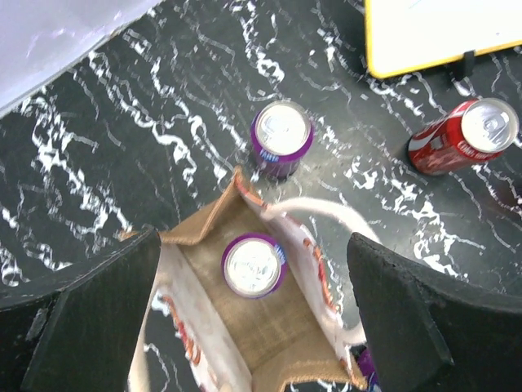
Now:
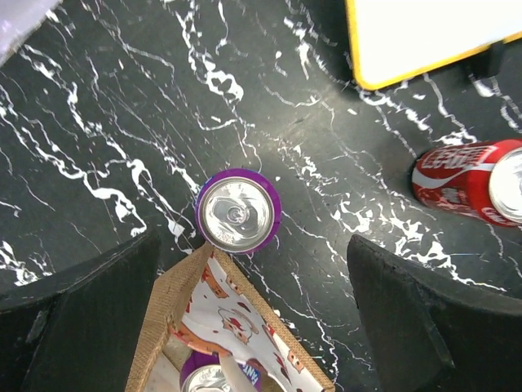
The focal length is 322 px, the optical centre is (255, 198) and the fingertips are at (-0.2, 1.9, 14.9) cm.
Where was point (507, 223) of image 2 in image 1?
[476, 154]
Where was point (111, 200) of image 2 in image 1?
[171, 146]
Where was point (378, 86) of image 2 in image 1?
[385, 75]
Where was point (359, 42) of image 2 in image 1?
[372, 38]
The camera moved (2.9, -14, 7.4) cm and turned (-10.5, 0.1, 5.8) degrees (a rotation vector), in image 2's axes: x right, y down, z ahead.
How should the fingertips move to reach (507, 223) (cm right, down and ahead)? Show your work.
Match in image 1: (476, 154)
Lens distortion: small
With the camera's turn undone = (476, 154) rotated by (10.5, -0.1, -5.8) degrees = (477, 68)
Shift in y = 68 - 223 = -155 px
Pixels from centre = 68 - 198 = -130 px
Depth = (focal length * move down - pixels from centre * move ahead) / shift = (322 * (-14) - (-130) * 7.4) / (-155) = (-4508 - (-962)) / (-155) = -3546 / (-155) = 22.9 cm
Right of the camera ~ 18.3 cm
Down from the camera ~ 1.8 cm
From the fingertips = (right, down, depth) - fingertips = (18.3, 1.8, 22.9) - (-0.2, 1.9, 14.9) = (18.5, -0.1, 8.0) cm
Between the fingers? no
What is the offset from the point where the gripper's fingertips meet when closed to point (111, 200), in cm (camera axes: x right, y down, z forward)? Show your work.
Match in image 1: (171, 146)
Lens distortion: small
With the camera's turn undone = (171, 146) rotated by (10.5, -0.1, -5.8) degrees = (158, 92)
Shift in y = 92 - 200 = -108 px
Pixels from centre = 92 - 198 = -106 px
Depth = (focal length * move down - pixels from centre * move ahead) / shift = (322 * (-14) - (-106) * 7.4) / (-108) = (-4508 - (-784.4)) / (-108) = -3723.6 / (-108) = 34.5 cm
Right of the camera = (x - centre x) * depth / focal length = (111 - 255) * 34.5 / 322 = -15.4 cm
Down from the camera = (y - centre y) * depth / focal length = (200 - 198) * 34.5 / 322 = 0.2 cm
From the fingertips = (right, down, depth) - fingertips = (-15.4, 0.2, 34.5) - (-0.2, 1.9, 14.9) = (-15.2, -1.7, 19.6) cm
Between the fingers? no
